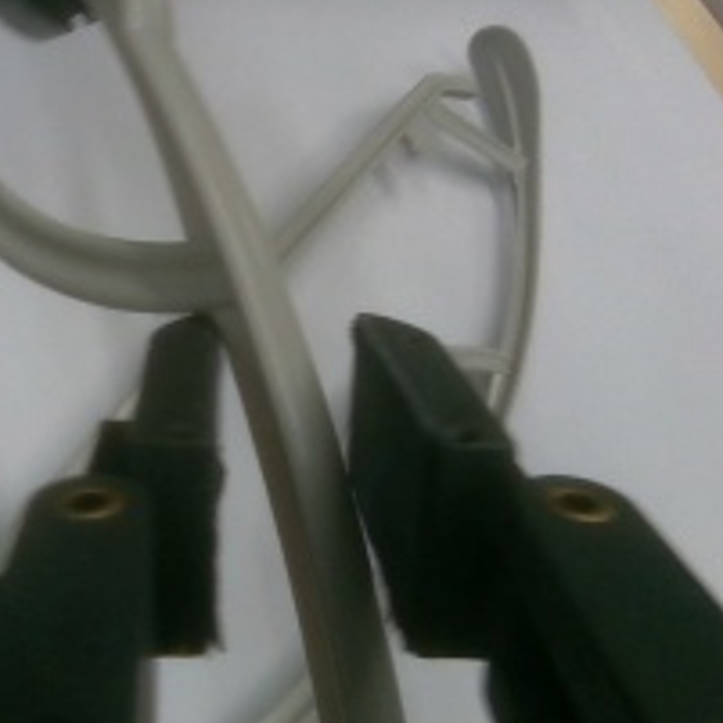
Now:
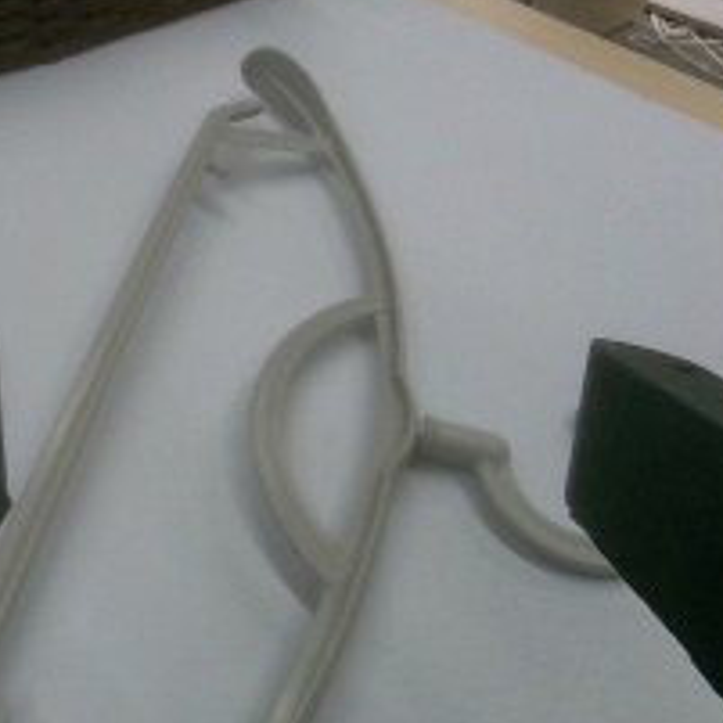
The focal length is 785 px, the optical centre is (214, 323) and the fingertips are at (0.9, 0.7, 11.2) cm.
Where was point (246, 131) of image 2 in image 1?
[450, 113]
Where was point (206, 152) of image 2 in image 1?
[408, 122]
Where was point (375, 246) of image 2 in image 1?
[522, 301]
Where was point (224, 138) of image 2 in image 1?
[428, 112]
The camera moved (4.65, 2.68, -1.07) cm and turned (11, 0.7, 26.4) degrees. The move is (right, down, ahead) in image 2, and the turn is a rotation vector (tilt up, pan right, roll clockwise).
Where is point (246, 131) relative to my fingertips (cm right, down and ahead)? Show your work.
Same point in image 1: (450, 113)
Lens distortion: small
With the camera's turn undone = (450, 113) rotated by (-11, -0.7, -26.4) degrees = (351, 188)
Disparity in x = 351 - 246 = 105 px
Pixels from centre = 351 - 214 = 137 px
Depth = (focal length * move right - pixels from centre * move ahead) / disparity = (785 * 4.65 - 137 * (-1.07)) / 105 = (3650.25 - (-146.59)) / 105 = 3796.84 / 105 = 36.2 cm
Right of the camera = (x - centre x) * depth / focal length = (246 - 214) * 36.2 / 785 = 1.5 cm
Down from the camera = (y - centre y) * depth / focal length = (131 - 323) * 36.2 / 785 = -8.9 cm
Offset = (right, down, depth) - fingertips = (1.5, -8.9, 36.2) - (0.9, 0.7, 11.2) = (0.6, -9.6, 25.0) cm
Between the fingers? no
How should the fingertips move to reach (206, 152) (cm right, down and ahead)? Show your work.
Same point in image 1: (408, 122)
Lens distortion: small
With the camera's turn undone = (408, 122) rotated by (-11, -0.7, -26.4) degrees = (319, 212)
Disparity in x = 319 - 206 = 113 px
Pixels from centre = 319 - 214 = 105 px
Depth = (focal length * move right - pixels from centre * move ahead) / disparity = (785 * 4.65 - 105 * (-1.07)) / 113 = (3650.25 - (-112.35)) / 113 = 3762.6 / 113 = 33.3 cm
Right of the camera = (x - centre x) * depth / focal length = (206 - 214) * 33.3 / 785 = -0.3 cm
Down from the camera = (y - centre y) * depth / focal length = (152 - 323) * 33.3 / 785 = -7.3 cm
Offset = (right, down, depth) - fingertips = (-0.3, -7.3, 33.3) - (0.9, 0.7, 11.2) = (-1.2, -8.0, 22.1) cm
Between the fingers? no
